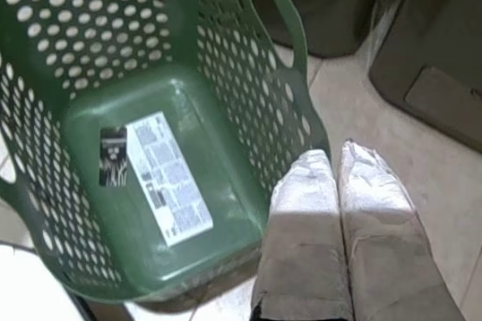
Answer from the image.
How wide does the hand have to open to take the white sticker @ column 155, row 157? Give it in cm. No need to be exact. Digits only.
7

